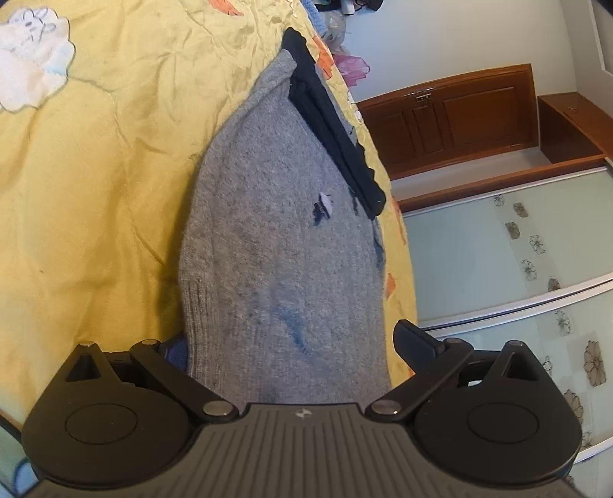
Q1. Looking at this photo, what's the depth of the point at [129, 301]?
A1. 10.8 centimetres, roughly.

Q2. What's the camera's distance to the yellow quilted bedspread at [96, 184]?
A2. The camera is 10.0 centimetres from the yellow quilted bedspread at [96, 184].

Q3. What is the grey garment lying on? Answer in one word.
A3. Bed

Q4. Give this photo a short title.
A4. Grey top laid out on yellow bedding

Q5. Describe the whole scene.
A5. A grey garment with a dark navy part at its far end is spread out on yellow fabric with a floral pattern. Brown wooden cabinetry and pale panels with flower designs stand to the right. Two black gripper fingers show at the bottom of the view.

